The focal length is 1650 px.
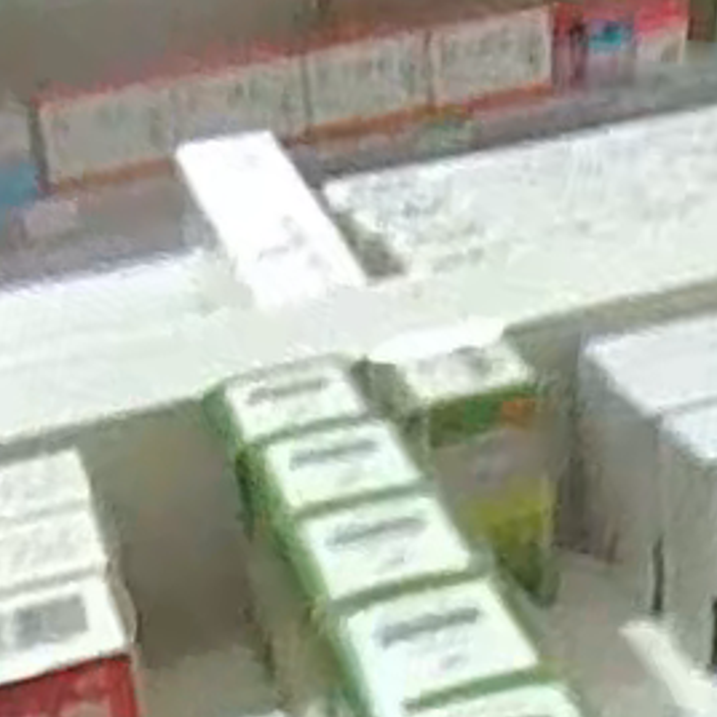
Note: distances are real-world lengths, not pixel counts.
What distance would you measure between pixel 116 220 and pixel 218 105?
16.7cm

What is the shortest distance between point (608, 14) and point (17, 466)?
1564 millimetres

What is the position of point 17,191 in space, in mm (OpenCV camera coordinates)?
(-368, -180, 1773)

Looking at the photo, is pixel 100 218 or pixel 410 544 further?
pixel 100 218

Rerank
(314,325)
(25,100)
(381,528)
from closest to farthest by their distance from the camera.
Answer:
1. (381,528)
2. (314,325)
3. (25,100)

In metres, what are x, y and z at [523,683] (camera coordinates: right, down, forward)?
(0.040, 0.080, 0.408)

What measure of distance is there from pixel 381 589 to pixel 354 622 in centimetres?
1.9

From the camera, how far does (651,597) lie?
582 millimetres

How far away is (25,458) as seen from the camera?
57.0 centimetres

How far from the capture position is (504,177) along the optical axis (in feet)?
2.489

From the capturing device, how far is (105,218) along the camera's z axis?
180.8 centimetres

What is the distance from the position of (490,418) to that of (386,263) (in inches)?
5.53

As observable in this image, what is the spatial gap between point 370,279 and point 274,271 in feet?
0.139

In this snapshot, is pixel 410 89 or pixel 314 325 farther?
pixel 410 89

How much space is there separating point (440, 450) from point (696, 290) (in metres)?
0.163

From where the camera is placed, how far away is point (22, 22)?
5.735 ft

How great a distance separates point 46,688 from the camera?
0.462m

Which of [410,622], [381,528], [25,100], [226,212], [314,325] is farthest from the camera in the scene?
[25,100]

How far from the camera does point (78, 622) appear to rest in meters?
0.473

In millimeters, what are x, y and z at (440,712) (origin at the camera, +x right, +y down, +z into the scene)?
(20, 85, 397)

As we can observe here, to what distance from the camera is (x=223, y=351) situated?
62.1 centimetres

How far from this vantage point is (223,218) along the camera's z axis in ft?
2.415
